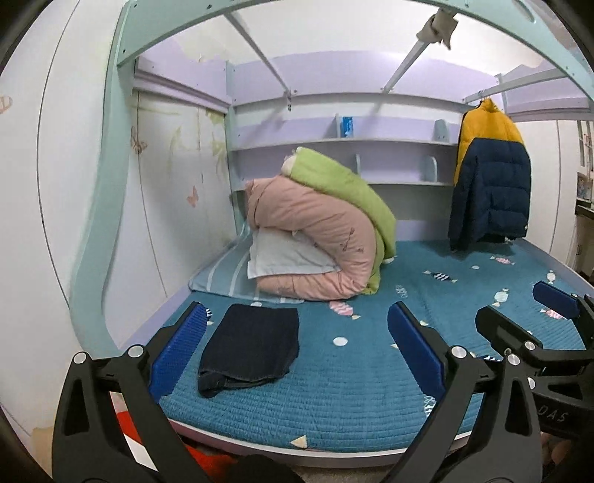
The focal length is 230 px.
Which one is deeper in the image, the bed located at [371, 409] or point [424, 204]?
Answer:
Point [424, 204]
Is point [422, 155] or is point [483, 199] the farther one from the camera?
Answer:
Point [422, 155]
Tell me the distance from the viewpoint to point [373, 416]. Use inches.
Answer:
14.5 inches
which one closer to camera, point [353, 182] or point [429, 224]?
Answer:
Point [353, 182]
